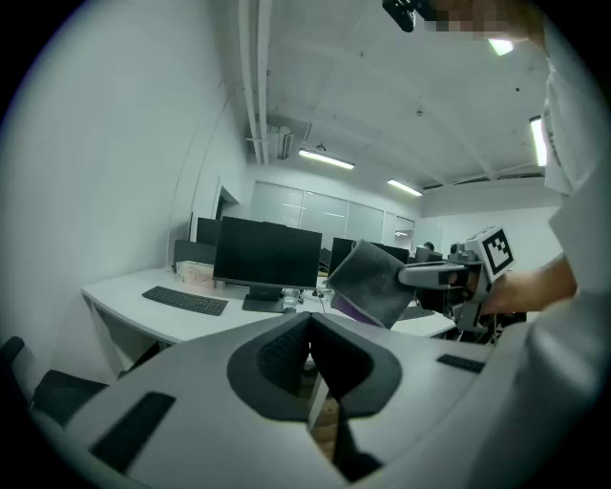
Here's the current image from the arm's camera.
Find out if the point at (298, 143) is farther than 2m from the camera
(Y/N) Answer: Y
Find out if the point at (349, 117) is farther than 3.5m from the camera
(Y/N) Answer: N
Find out if the point at (329, 184) is farther than 2m from the camera
(Y/N) Answer: Y
Find out if the point at (276, 221) is farther than 6m from the camera
(Y/N) Answer: N
Find out if the point at (219, 180) is farther than 4.1m from the camera
(Y/N) Answer: N
Find out if the point at (287, 248) is farther than 0.3m from the camera
(Y/N) Answer: Y
Tell me how far it is between the point at (287, 248) and the point at (349, 117). [m] Answer: 3.07m
